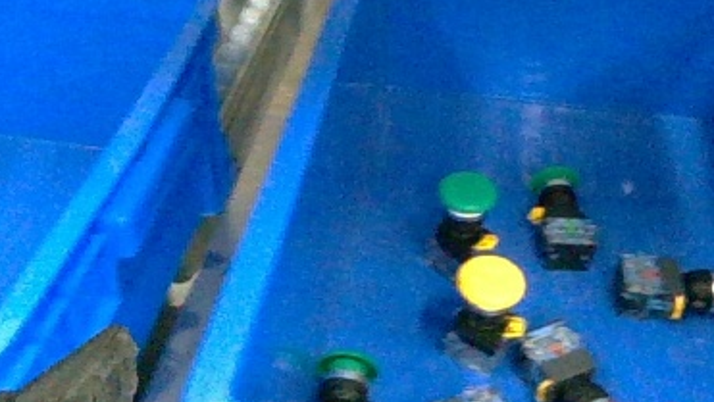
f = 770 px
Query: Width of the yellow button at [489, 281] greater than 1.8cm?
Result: yes
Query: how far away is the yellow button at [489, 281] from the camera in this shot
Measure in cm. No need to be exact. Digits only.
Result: 48
